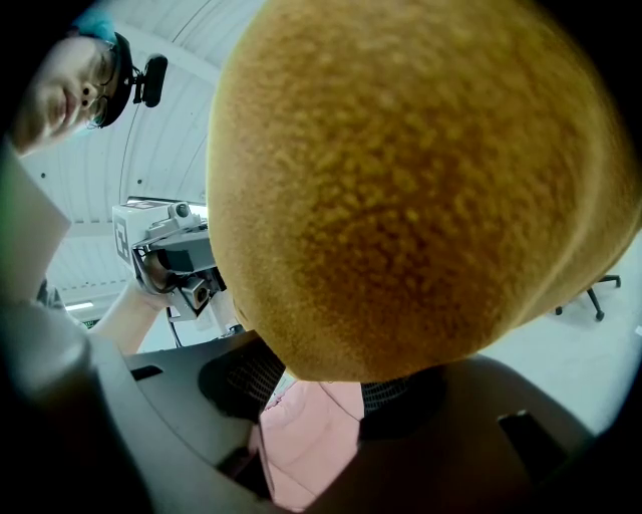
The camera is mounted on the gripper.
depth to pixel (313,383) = 510 millimeters
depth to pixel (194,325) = 3786 millimeters
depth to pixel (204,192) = 1585 millimeters
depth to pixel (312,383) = 508 millimeters
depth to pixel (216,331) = 4310 millimeters
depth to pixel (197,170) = 1270 millimeters
